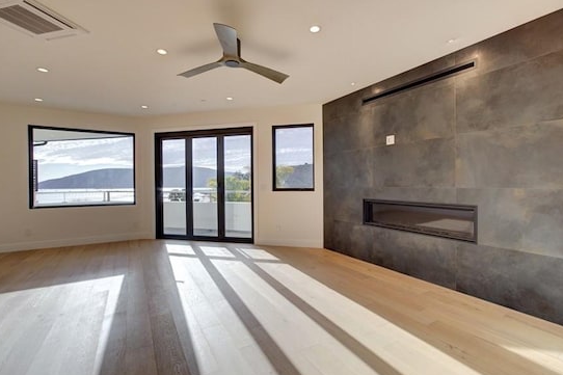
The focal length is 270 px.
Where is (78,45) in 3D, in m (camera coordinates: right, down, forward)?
(-1.97, -1.38, 2.74)

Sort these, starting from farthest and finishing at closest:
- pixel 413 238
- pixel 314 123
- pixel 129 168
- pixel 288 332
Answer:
pixel 129 168 > pixel 314 123 > pixel 413 238 > pixel 288 332

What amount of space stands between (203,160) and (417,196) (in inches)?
160

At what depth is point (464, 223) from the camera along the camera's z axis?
2.84 m

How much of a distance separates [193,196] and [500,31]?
529 centimetres

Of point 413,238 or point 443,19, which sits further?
point 413,238

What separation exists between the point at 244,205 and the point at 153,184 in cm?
203

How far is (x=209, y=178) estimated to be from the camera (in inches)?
221

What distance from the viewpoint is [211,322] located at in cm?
234

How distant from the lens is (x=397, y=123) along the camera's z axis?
138 inches

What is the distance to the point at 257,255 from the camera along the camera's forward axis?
4473mm

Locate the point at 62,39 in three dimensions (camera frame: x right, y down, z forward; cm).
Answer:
(-204, -138, 264)

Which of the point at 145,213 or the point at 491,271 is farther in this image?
the point at 145,213

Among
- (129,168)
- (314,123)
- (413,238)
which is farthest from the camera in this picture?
(129,168)

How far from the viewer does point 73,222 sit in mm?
5380

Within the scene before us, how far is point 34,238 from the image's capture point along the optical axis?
5.09 meters

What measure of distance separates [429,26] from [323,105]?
251 centimetres

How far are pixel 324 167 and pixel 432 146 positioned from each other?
1.96m

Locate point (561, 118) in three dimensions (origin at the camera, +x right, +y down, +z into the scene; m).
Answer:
(2.27, -0.56, 2.11)

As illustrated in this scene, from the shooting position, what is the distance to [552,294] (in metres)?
2.18

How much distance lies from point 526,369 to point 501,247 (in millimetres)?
1159

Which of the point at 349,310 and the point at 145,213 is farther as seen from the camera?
the point at 145,213

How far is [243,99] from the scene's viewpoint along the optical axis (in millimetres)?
4629
